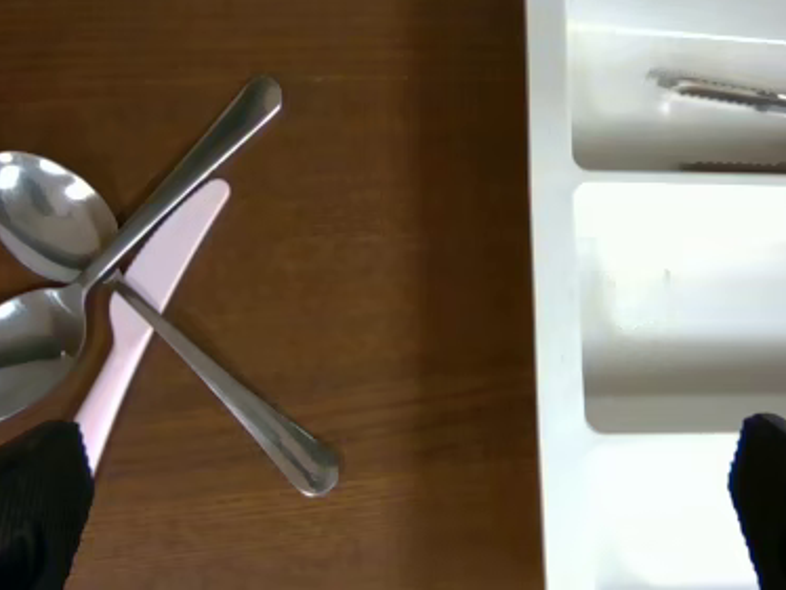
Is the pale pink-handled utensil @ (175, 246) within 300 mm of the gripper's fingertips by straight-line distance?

yes

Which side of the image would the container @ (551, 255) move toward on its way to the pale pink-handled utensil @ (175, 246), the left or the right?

left

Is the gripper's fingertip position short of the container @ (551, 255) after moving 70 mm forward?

yes

